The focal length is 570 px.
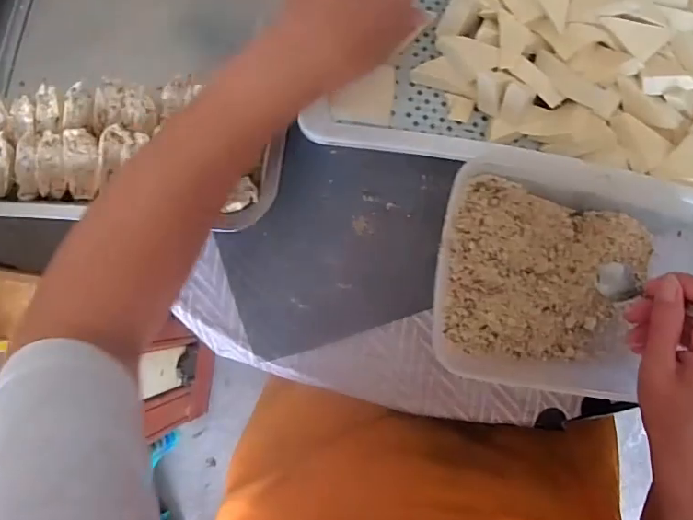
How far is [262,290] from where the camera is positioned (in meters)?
0.444

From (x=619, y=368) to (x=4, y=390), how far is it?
0.425 meters

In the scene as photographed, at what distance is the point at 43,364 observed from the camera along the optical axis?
0.235 metres

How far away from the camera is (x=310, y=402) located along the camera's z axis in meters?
0.465

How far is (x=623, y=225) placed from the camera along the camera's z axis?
0.401 metres

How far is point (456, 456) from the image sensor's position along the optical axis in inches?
16.87

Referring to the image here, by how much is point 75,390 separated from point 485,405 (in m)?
0.311

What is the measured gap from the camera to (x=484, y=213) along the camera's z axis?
389 mm

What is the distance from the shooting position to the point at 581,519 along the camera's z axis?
15.78 inches

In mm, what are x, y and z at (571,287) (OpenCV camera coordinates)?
(174, 18, 416)

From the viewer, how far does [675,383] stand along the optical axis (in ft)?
0.964

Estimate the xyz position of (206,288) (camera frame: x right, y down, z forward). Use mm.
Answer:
(-112, 22, 445)

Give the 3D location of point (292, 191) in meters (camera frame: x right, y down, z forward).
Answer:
(-0.043, -0.055, 0.446)

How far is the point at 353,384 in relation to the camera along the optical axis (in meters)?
0.437
